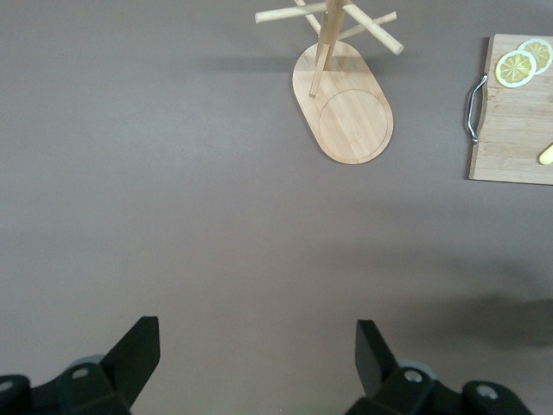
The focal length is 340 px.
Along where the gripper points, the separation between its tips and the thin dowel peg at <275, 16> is 23.1cm.
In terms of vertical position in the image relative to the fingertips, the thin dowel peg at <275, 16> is further up.
